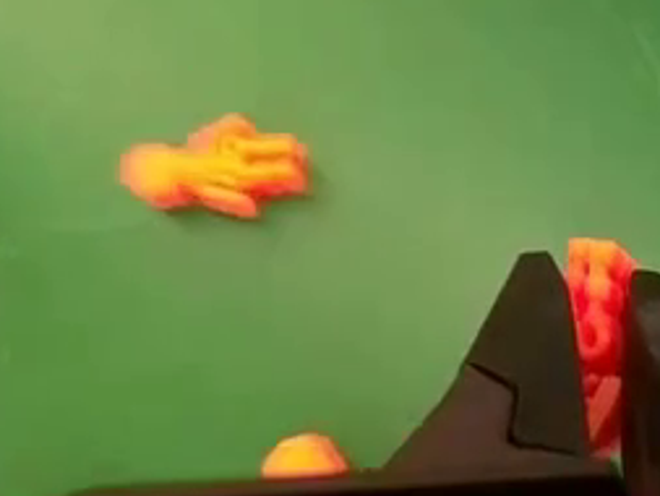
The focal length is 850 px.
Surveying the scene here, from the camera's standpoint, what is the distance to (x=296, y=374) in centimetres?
18.1

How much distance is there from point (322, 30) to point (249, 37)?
1.9 cm

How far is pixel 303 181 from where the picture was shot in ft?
0.625

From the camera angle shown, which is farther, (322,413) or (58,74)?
(58,74)

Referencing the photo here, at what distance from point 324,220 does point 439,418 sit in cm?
12.4

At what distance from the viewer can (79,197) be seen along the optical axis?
21.4 centimetres

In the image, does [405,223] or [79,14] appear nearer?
[405,223]

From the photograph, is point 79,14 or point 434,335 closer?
point 434,335

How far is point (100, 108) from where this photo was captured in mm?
221

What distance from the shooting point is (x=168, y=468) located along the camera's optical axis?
0.182 metres

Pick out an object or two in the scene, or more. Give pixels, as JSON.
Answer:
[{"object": "orange figurine", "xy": [596, 322]}]

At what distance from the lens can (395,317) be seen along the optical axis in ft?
0.584

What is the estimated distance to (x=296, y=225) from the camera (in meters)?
0.192

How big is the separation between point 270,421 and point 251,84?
80mm

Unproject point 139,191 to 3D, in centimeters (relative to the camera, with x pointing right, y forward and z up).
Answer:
(-4.0, 19.9, 1.3)

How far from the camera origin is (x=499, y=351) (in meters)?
0.081

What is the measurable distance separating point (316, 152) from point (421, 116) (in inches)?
0.99

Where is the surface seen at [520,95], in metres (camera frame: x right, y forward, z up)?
(0.042, 0.185, 0.034)
